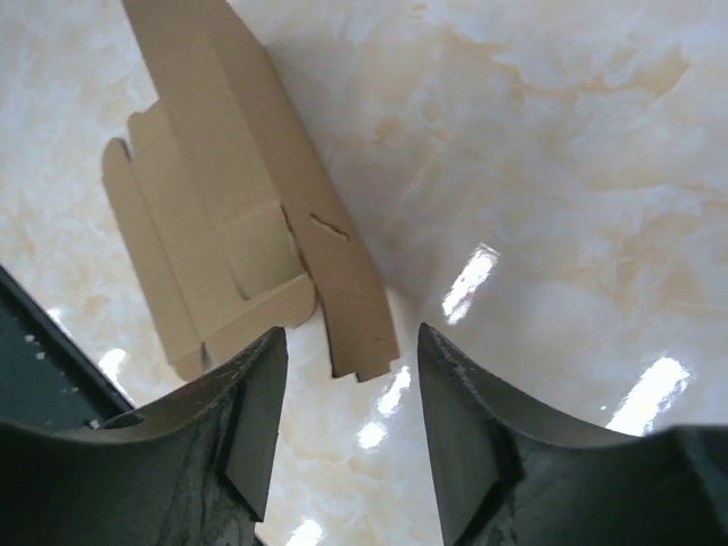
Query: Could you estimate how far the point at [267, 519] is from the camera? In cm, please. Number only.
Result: 22.7
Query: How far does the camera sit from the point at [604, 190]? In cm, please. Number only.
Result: 17.6
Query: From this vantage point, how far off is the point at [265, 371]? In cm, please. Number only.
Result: 10.3
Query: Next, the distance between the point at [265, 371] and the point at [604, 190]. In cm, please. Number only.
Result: 15.0
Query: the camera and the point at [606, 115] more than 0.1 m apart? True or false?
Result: True.
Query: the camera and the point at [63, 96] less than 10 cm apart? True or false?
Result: False.
